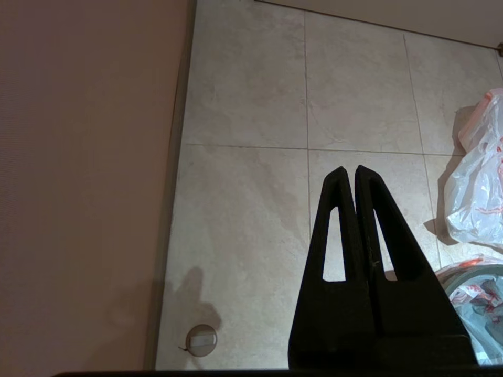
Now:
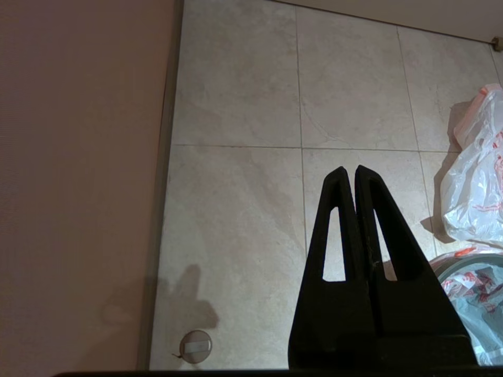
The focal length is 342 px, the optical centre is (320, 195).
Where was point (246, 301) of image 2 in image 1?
[251, 298]
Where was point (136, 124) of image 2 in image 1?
[149, 123]
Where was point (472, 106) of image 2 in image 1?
[477, 110]
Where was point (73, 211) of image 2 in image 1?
[89, 203]
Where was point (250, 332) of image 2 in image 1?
[255, 328]
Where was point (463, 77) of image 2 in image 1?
[468, 82]
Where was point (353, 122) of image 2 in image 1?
[359, 125]
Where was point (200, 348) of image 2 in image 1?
[205, 342]
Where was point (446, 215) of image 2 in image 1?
[449, 217]
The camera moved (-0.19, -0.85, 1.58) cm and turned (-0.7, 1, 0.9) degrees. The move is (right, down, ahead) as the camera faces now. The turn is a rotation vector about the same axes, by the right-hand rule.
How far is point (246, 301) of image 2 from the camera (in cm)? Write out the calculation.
In image 1: (251, 298)
Lens distortion: small
With the camera's turn undone = (251, 298) rotated by (0.7, -1, -0.9) degrees = (247, 295)
Parallax in y = 295 - 301 = -6 px, too small to triangulate
Estimated depth: about 71.1 cm
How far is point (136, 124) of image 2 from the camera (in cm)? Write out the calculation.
In image 1: (149, 123)
Lens distortion: small
With the camera's turn undone = (149, 123) rotated by (0.7, -1, -0.9) degrees = (140, 121)
Parallax in x = 140 - 136 = 4 px, too small to triangulate
Estimated depth: about 61.1 cm
